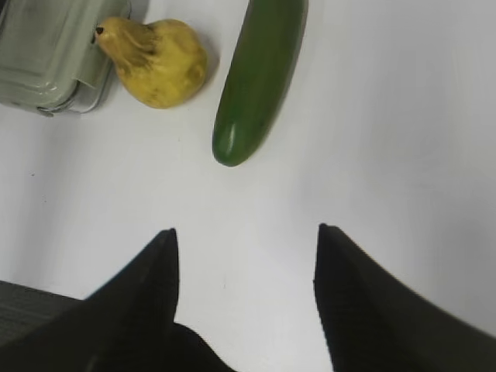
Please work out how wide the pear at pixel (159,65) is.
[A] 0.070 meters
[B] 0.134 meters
A
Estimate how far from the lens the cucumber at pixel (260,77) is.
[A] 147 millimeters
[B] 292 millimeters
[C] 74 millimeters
B
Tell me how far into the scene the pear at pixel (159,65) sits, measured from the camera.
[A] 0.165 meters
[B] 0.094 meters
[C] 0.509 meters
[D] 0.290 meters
D
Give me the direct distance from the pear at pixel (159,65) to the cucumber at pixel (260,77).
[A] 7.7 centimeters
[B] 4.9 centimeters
A
